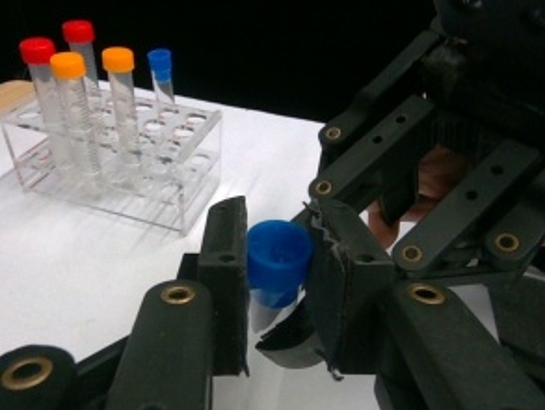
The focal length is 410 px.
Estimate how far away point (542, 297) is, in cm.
116.2
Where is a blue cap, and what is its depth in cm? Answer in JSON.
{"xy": [279, 241], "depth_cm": 10.3}
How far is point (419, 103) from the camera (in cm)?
13.5
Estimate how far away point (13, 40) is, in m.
1.25
